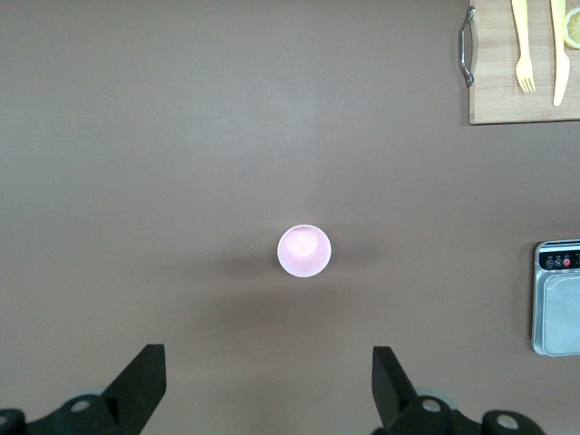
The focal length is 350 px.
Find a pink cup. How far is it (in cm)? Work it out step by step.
Position in the image: (304, 249)
Endpoints: (285, 269), (323, 232)
Size in the image = √((323 - 285)² + (269 - 232)²) = 53 px
Real size ≈ 8.3 cm
Depth = focal length × real size / size in the image = 350 × 8.3 / 53 = 54.8 cm
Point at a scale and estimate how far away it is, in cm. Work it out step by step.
Position in the image: (556, 262)
Endpoints: (556, 241), (556, 355)
Size in the image = 355 - 241 = 114 px
Real size ≈ 19.8 cm
Depth = focal length × real size / size in the image = 350 × 19.8 / 114 = 60.8 cm
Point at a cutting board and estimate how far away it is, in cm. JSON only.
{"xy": [498, 101], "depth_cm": 56.3}
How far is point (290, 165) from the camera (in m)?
0.566
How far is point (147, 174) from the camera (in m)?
0.557
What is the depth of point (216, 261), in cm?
58.0
